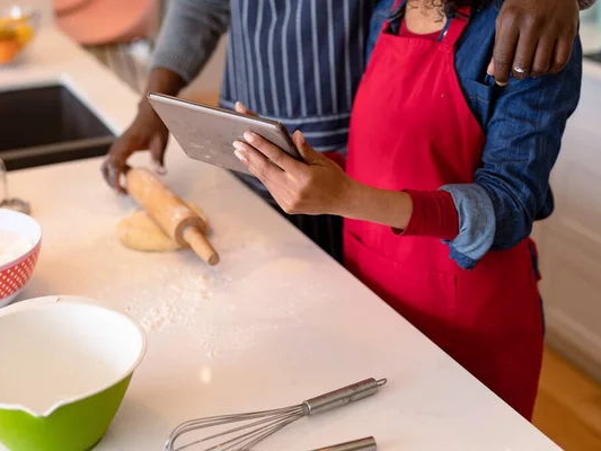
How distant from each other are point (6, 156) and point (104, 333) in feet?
2.76

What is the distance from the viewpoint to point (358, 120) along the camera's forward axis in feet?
3.92

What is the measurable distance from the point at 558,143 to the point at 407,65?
25cm

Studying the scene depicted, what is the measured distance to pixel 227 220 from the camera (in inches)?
49.9

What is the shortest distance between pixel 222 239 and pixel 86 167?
1.26ft

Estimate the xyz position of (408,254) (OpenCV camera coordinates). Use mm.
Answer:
(159, 42, 1139)

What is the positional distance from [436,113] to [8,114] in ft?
4.04

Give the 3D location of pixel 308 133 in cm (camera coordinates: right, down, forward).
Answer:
(1, -16, 136)

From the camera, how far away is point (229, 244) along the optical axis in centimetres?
120

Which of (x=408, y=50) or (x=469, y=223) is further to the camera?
(x=408, y=50)

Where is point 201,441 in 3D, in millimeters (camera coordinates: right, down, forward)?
(-102, 223, 797)

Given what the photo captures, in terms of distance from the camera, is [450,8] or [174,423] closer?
[174,423]

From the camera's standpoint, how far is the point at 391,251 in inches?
45.7

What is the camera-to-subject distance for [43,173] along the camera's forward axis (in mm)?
1417

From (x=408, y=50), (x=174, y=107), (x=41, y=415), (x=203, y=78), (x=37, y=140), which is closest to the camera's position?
(x=41, y=415)

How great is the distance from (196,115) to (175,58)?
2.03 feet

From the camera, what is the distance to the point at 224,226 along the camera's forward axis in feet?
4.10

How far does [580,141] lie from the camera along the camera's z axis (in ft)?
6.28

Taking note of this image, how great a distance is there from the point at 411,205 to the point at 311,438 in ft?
0.97

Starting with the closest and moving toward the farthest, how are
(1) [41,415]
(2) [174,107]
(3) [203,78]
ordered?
(1) [41,415]
(2) [174,107]
(3) [203,78]

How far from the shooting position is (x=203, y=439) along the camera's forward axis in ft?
2.62

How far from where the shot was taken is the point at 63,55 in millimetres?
2070

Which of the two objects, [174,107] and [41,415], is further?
[174,107]
